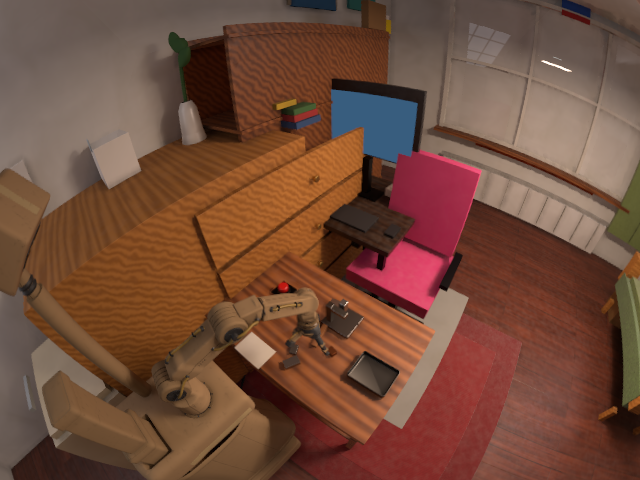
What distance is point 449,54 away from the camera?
7.422 feet

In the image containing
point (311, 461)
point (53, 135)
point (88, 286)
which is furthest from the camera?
point (311, 461)

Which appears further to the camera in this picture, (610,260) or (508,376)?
(610,260)

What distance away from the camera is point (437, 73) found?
2.566 m

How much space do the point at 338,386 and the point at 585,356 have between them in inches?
90.62

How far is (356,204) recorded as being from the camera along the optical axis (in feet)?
5.589

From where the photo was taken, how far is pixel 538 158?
2235mm

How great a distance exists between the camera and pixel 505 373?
4.682 ft

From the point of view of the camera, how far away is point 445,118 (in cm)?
284.4

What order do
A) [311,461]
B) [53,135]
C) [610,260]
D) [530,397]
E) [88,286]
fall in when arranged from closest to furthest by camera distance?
[88,286] → [53,135] → [311,461] → [530,397] → [610,260]

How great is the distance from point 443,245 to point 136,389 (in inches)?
64.48

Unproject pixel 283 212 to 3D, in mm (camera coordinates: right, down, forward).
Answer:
(-169, -127, 1239)

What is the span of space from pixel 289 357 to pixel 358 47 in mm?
1856

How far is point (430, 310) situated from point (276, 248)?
1313 mm

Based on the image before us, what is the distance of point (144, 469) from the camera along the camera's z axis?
1.444ft

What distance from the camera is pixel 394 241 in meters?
1.427

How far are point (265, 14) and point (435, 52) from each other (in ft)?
6.910

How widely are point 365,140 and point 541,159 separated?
2314 mm

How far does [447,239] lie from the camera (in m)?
1.485

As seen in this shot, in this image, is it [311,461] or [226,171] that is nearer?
[226,171]

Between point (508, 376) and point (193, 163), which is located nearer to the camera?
point (193, 163)

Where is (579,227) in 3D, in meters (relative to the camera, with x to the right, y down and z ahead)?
(3.056, -0.147, 2.141)

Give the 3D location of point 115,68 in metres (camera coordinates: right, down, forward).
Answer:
(-1.019, -0.855, 0.880)
